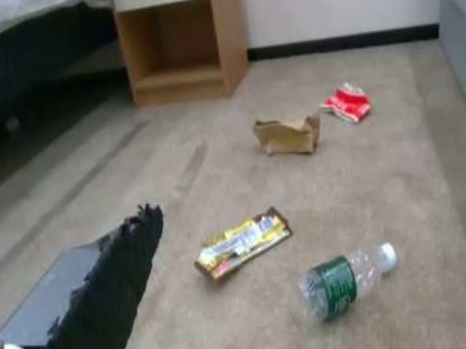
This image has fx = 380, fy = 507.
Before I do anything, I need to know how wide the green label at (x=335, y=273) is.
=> around 5 cm
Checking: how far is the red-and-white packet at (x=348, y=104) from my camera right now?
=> around 117 cm
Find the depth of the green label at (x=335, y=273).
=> around 57 cm
